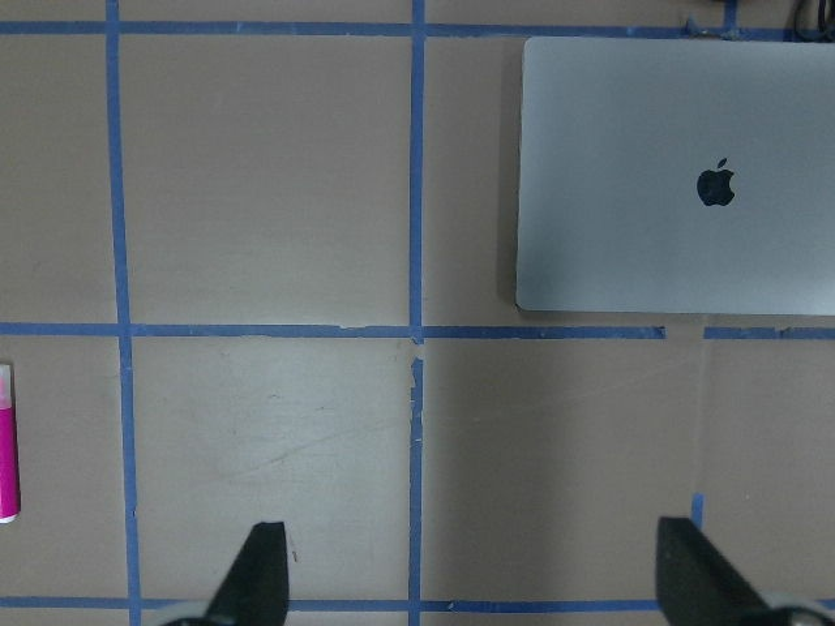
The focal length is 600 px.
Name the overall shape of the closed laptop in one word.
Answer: rectangular
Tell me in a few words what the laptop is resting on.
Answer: a brown, taped surface
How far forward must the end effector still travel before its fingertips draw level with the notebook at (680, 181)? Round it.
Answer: 0.33 m.
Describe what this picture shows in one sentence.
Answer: A closed silver Apple laptop and a partly visible pink and white object lie on a brown surface marked with a grid of blue tape, with dark gripper fingers at the bottom edge.
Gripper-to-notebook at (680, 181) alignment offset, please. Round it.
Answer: Needs 0.19 m to the right and 0.13 m up to point at the notebook at (680, 181).
